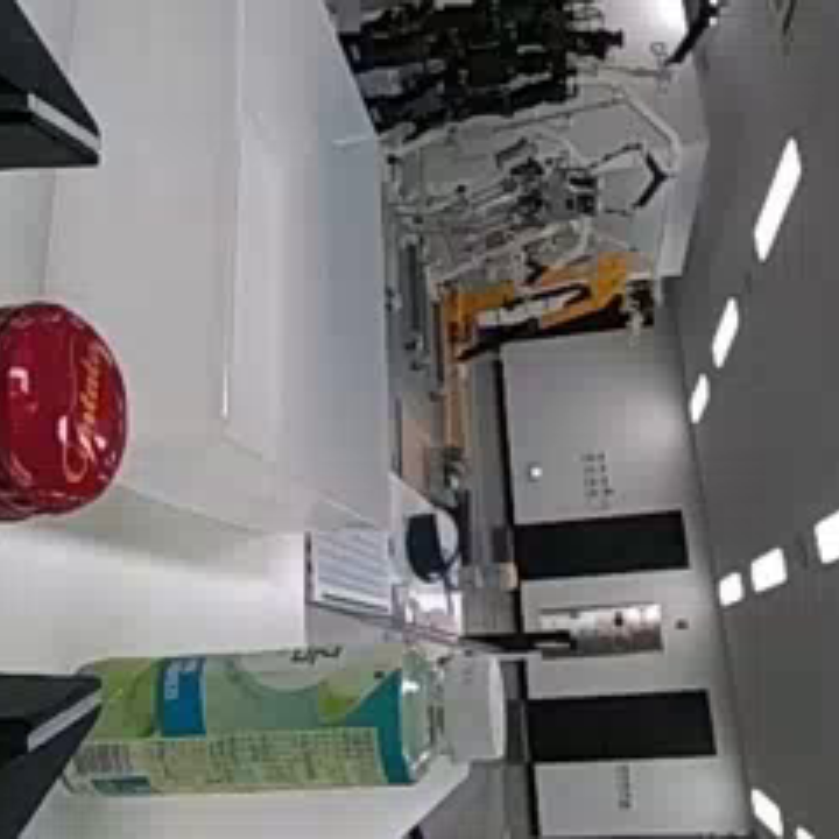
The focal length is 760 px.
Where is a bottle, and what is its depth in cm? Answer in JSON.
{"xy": [323, 718], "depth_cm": 29.0}
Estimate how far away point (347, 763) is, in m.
0.288
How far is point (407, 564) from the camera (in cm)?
139.6
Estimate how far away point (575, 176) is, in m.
3.963
